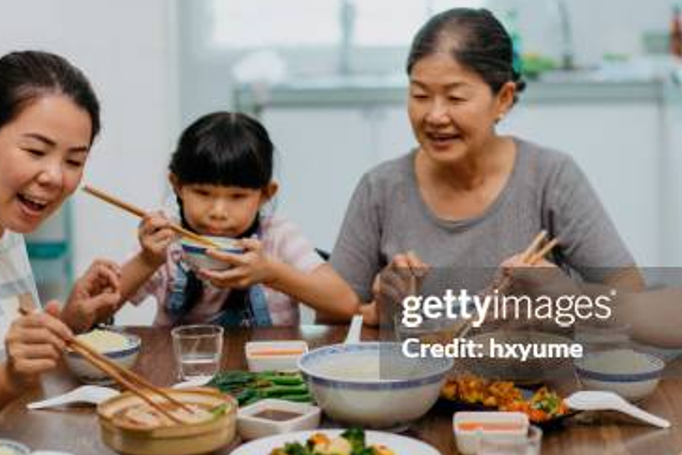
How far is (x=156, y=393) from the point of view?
1877mm

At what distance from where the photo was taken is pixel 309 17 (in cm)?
608

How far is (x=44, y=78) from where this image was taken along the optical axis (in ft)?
7.03

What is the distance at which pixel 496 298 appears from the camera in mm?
2262

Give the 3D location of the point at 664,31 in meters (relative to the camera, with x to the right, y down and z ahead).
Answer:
(1.36, -0.83, 6.07)

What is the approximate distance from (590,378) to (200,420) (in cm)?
61

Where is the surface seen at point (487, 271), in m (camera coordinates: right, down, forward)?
(0.27, 0.08, 2.67)

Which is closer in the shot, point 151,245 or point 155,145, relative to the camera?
point 151,245

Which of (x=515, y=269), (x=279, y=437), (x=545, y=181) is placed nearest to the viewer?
(x=279, y=437)

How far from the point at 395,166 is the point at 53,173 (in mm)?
910

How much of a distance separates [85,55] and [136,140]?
0.33m

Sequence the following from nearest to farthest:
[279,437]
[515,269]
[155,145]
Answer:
1. [279,437]
2. [515,269]
3. [155,145]

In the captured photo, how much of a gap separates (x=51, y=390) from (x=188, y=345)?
220 mm

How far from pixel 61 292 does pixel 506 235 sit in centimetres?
250

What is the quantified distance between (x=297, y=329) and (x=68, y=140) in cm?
63

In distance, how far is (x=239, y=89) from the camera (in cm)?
544

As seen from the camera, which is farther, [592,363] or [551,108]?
[551,108]

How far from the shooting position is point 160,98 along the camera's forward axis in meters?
4.78

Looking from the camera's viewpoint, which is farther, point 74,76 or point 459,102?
point 459,102

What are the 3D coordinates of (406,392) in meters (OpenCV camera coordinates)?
(0.09, 0.22, 1.89)

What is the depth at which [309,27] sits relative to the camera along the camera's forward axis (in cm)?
609

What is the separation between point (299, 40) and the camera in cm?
611

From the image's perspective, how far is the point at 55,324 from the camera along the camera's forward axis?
5.99 feet
